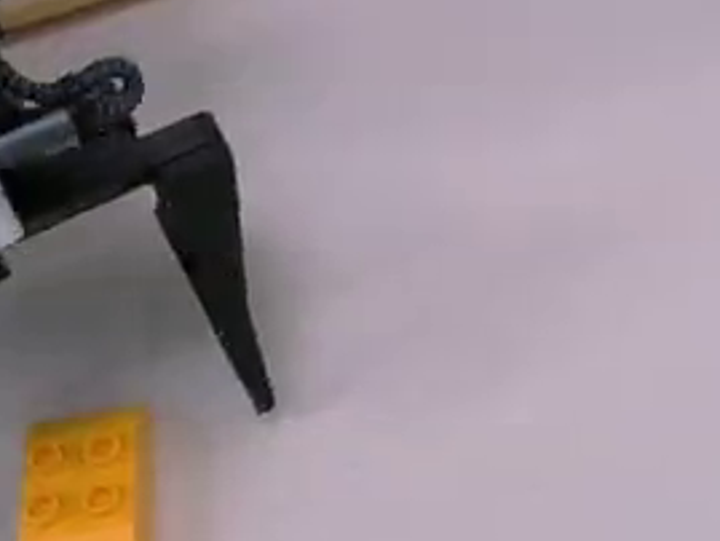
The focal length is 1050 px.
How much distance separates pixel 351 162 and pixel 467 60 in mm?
69

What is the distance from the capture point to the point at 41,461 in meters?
0.308

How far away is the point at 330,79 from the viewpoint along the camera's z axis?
16.70 inches

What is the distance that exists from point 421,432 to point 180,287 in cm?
10.1

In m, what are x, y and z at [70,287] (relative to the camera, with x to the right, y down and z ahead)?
(-0.097, 0.007, 0.372)

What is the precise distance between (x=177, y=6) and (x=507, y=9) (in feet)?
0.452

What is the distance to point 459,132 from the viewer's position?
39.9 cm

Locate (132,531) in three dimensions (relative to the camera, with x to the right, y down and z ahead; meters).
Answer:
(-0.061, 0.071, 0.290)

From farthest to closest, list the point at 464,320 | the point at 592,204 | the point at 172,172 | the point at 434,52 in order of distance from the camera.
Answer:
the point at 434,52
the point at 592,204
the point at 464,320
the point at 172,172

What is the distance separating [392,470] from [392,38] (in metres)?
0.195

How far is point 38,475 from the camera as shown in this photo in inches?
12.00

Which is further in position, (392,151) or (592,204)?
(392,151)

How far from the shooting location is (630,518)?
11.64 inches

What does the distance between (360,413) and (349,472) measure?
2.1 centimetres

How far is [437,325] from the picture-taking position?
0.345 m

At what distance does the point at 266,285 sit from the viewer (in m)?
0.364

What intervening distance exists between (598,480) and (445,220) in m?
0.113

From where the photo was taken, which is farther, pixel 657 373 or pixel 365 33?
pixel 365 33

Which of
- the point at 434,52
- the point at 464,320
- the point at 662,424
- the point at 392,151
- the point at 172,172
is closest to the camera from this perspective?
the point at 172,172

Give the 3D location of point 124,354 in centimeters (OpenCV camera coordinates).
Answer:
(-7.6, 2.8, 35.2)

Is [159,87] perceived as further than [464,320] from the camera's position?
Yes

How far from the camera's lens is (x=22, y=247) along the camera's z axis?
1.268 feet

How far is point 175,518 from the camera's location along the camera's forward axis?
1.029ft
